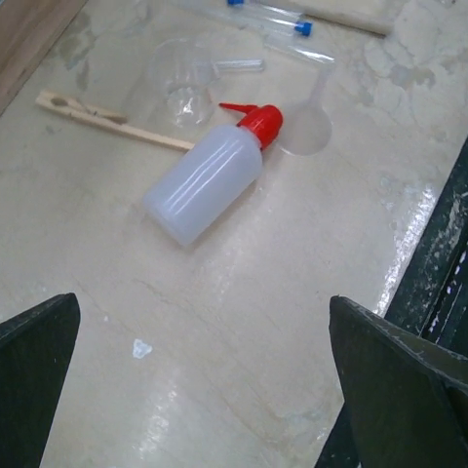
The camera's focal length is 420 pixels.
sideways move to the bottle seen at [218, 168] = Right by 0.004 m.
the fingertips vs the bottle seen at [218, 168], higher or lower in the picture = Lower.
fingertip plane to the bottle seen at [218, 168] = 0.200 m.
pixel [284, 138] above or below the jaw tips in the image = Above.
